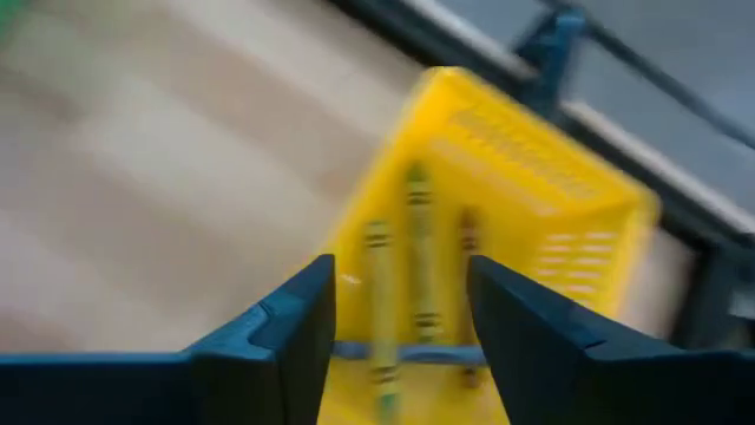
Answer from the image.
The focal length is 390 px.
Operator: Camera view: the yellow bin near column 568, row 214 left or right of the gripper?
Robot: Right.
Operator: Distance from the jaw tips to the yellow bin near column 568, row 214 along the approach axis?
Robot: 0.090 meters.
